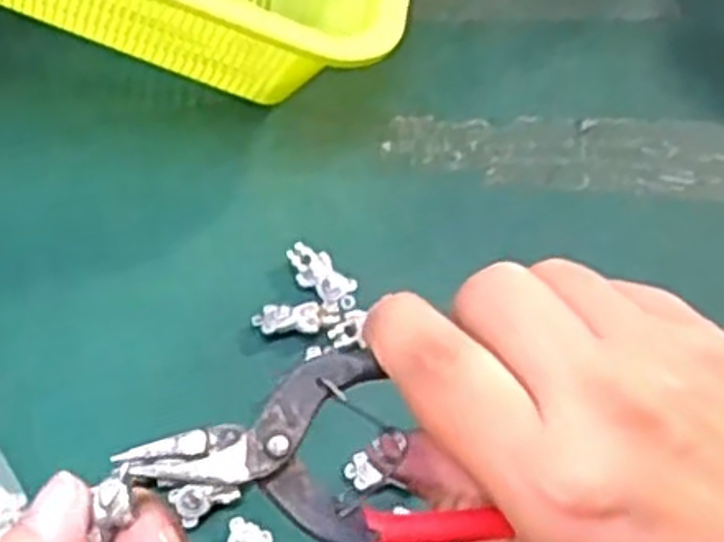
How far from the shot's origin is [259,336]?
38.3 cm

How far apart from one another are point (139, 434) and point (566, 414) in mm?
190

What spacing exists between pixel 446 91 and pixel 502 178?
5.5 cm

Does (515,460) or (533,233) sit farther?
(533,233)

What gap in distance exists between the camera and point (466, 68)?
1.523 ft

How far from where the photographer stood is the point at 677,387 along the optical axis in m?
0.227

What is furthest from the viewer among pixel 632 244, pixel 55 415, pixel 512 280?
pixel 632 244

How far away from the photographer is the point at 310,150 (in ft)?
1.431

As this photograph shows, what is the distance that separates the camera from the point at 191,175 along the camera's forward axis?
1.411 feet

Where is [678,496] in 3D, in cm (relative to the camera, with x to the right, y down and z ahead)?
(6.7, 4.8, 21.6)

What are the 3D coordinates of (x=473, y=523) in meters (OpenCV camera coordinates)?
(0.025, 0.056, 0.226)

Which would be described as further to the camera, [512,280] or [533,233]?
[533,233]

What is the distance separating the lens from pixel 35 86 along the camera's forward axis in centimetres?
46.2

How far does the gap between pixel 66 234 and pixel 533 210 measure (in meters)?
0.193

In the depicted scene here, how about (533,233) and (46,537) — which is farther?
(533,233)

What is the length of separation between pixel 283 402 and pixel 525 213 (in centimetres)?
21.0

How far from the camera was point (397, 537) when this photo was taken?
0.225 meters

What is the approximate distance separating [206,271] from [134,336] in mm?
40

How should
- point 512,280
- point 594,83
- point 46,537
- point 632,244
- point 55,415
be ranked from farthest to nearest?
point 594,83
point 632,244
point 55,415
point 512,280
point 46,537

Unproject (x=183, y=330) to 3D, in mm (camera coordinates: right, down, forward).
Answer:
(-69, 23, 388)

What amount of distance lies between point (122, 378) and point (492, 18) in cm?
24.5

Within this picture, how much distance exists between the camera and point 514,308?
0.234 meters

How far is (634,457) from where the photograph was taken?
21.5 centimetres
